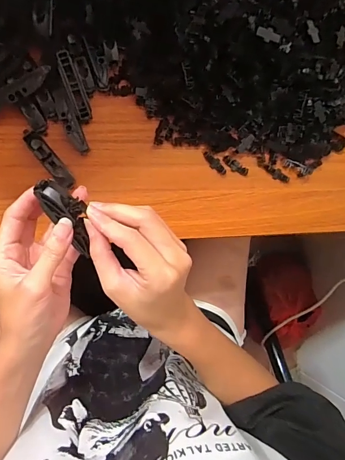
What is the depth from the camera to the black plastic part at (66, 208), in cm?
28.0
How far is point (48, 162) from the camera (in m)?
0.395
